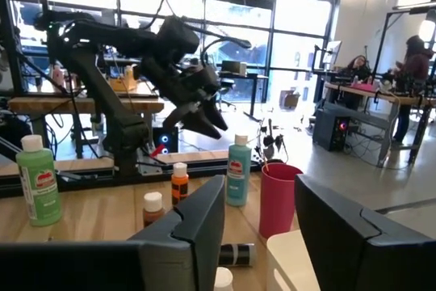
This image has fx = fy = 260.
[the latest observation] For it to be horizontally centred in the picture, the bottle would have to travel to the right.
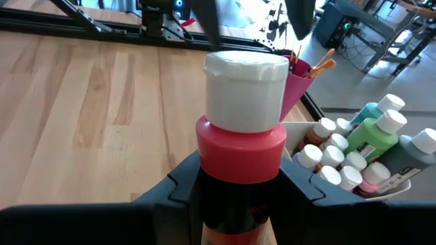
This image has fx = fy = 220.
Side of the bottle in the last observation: right.
